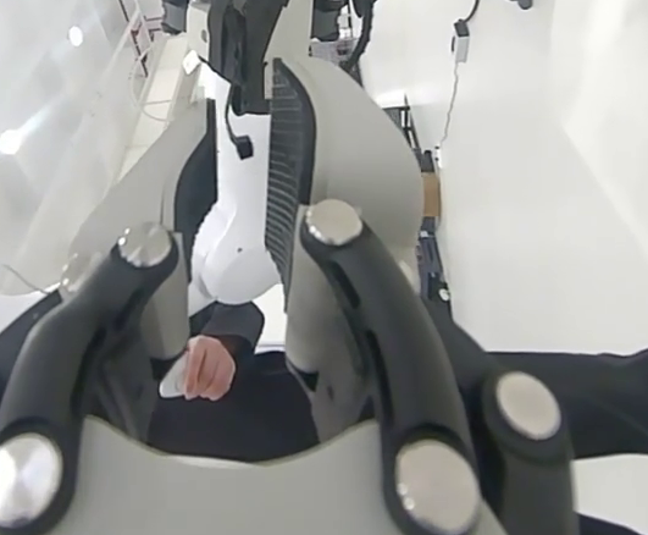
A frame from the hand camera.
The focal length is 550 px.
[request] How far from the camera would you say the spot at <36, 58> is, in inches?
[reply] Roughly 190.6 in from the viewpoint.
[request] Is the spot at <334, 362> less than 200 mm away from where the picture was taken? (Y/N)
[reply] Y
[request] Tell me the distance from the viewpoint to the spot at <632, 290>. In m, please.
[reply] I'd say 2.004 m.
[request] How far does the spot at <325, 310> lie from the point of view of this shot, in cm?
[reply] Around 9.0 cm.
